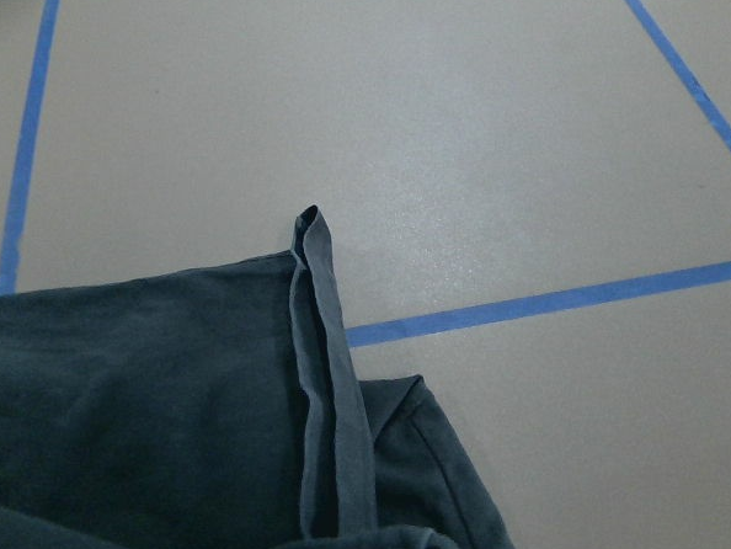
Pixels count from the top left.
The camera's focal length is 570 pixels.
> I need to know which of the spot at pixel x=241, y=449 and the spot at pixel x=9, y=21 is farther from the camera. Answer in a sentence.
Ranking the spot at pixel x=241, y=449 and the spot at pixel x=9, y=21 by depth, the farther comes out as the spot at pixel x=9, y=21.
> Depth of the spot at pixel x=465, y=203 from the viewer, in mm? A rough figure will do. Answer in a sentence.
The distance from the camera to the spot at pixel x=465, y=203 is 303mm.
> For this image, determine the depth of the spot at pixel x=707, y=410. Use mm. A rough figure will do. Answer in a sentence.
The estimated depth of the spot at pixel x=707, y=410 from the camera is 243mm.
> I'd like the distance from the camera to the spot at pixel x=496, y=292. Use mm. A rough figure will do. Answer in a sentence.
In camera coordinates, the spot at pixel x=496, y=292 has a depth of 274mm.
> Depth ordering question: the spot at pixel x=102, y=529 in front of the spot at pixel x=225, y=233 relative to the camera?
yes
